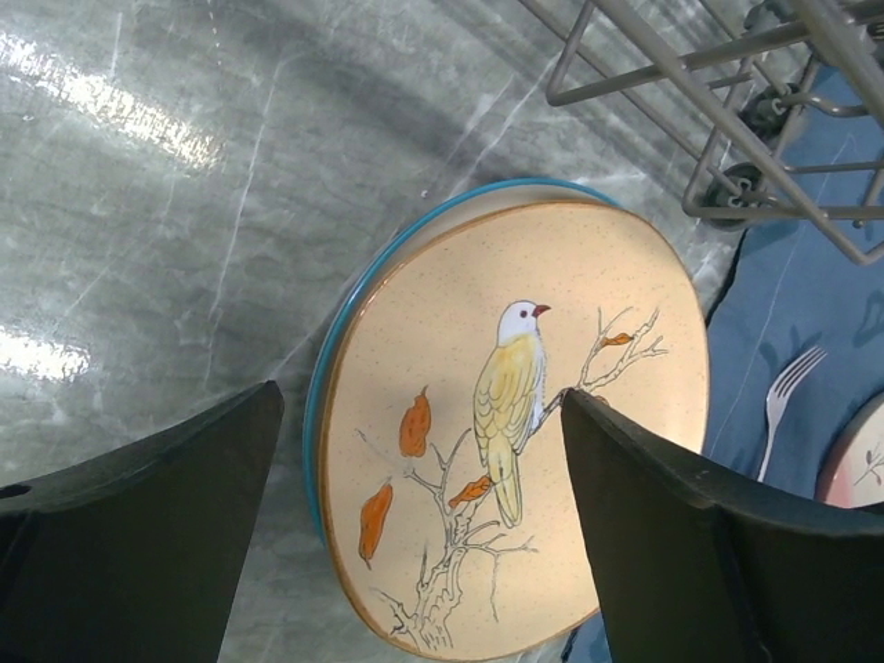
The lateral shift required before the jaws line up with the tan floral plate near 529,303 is four centimetres to the right.
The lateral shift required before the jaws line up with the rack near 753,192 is sixteen centimetres to the right.
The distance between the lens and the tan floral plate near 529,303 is twenty-three centimetres.
